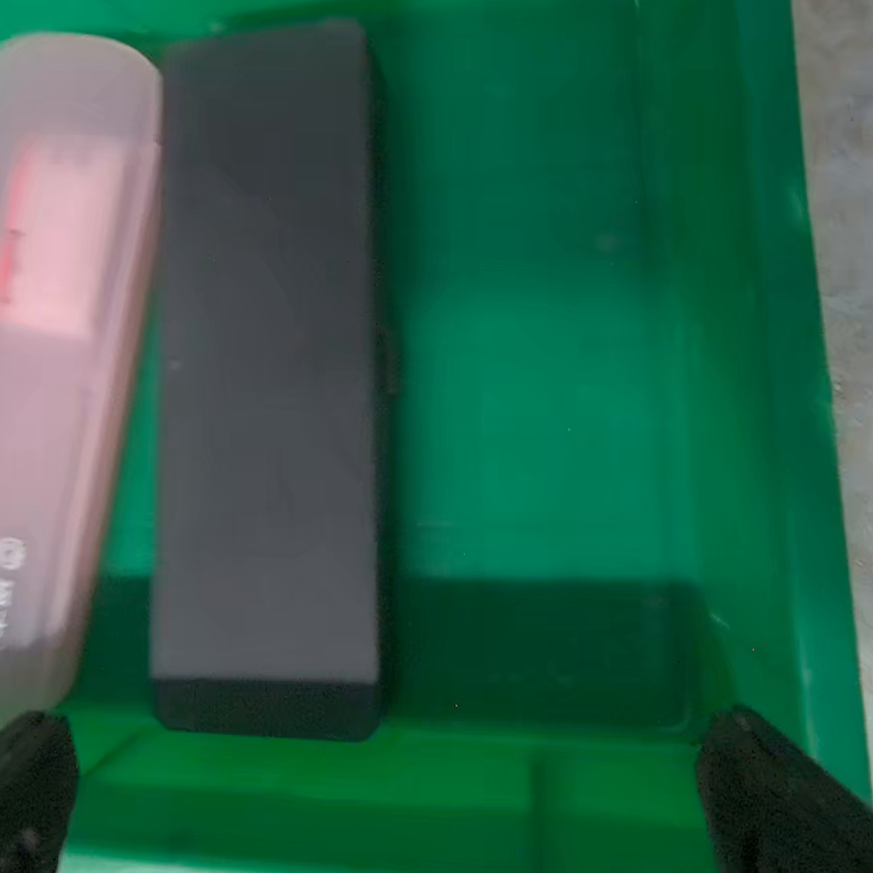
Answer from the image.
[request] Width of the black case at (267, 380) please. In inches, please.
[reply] 2.7 in.
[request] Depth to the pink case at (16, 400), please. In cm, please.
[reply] 22.2 cm.
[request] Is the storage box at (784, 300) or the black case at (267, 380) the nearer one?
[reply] The storage box.
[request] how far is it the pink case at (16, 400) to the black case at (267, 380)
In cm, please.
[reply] 9.4 cm.
